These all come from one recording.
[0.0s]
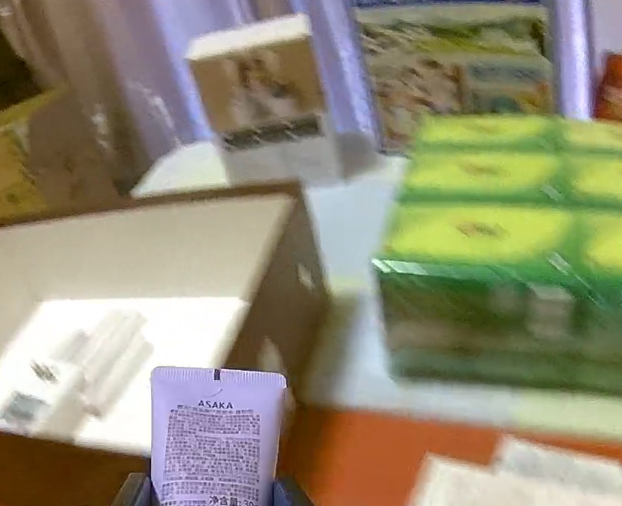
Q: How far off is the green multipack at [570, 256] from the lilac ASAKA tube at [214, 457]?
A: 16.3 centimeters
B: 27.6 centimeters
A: B: 27.6 centimeters
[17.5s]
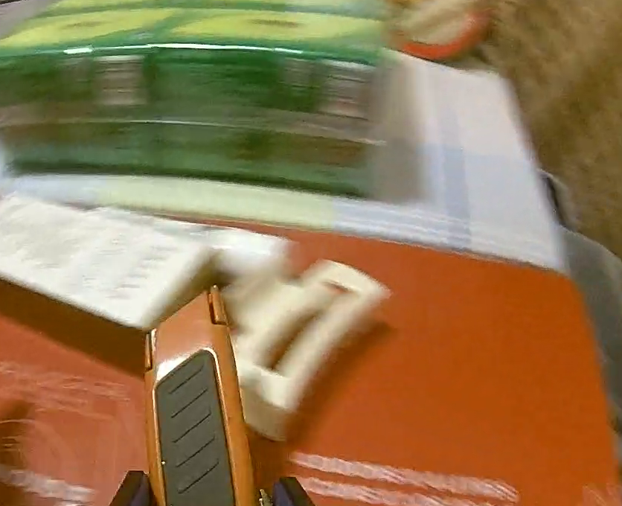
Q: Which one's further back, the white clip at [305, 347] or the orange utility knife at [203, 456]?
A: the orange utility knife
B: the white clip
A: B: the white clip
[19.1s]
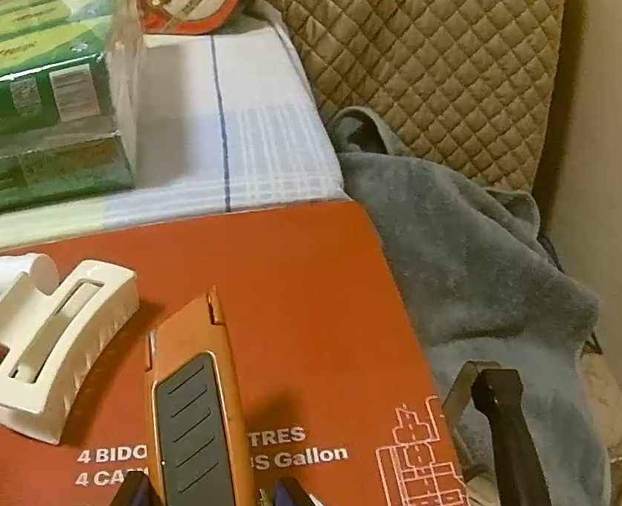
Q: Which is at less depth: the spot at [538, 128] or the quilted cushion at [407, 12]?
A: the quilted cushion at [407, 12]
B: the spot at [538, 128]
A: A: the quilted cushion at [407, 12]
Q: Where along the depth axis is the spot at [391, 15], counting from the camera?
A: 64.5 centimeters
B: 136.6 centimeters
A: A: 64.5 centimeters
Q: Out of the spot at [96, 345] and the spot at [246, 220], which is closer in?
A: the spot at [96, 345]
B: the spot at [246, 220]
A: A: the spot at [96, 345]
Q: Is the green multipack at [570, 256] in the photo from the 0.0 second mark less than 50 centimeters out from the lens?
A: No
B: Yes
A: B: Yes
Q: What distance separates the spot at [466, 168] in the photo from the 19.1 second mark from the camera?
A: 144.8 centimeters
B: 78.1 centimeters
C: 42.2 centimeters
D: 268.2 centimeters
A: B: 78.1 centimeters
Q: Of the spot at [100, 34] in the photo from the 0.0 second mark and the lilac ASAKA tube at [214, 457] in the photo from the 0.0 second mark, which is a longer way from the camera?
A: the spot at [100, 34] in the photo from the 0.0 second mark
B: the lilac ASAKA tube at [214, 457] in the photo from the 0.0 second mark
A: A: the spot at [100, 34] in the photo from the 0.0 second mark
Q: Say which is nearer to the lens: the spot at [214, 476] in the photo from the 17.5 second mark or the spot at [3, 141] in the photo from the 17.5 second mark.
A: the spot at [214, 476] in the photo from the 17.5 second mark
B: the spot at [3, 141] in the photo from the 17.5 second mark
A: A: the spot at [214, 476] in the photo from the 17.5 second mark
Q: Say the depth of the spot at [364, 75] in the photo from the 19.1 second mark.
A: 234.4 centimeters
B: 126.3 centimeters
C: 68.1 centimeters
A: C: 68.1 centimeters
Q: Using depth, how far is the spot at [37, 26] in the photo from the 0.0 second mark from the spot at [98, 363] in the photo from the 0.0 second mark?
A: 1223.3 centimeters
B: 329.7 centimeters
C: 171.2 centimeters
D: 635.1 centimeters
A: C: 171.2 centimeters
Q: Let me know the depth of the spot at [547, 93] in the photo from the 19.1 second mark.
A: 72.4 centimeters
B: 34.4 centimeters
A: A: 72.4 centimeters
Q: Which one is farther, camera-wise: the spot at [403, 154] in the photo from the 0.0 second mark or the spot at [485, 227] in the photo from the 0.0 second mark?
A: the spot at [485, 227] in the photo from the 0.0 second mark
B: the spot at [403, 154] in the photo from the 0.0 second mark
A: B: the spot at [403, 154] in the photo from the 0.0 second mark
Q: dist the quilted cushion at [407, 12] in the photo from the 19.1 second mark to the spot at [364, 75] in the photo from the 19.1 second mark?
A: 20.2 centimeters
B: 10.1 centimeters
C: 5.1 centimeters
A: B: 10.1 centimeters
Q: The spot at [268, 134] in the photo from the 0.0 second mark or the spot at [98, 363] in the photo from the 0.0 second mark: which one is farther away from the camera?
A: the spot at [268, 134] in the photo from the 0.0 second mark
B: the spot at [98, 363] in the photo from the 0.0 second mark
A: A: the spot at [268, 134] in the photo from the 0.0 second mark
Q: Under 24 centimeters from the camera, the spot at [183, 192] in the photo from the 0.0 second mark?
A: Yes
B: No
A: B: No
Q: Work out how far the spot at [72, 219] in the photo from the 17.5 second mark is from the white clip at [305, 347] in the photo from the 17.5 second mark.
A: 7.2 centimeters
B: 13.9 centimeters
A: B: 13.9 centimeters
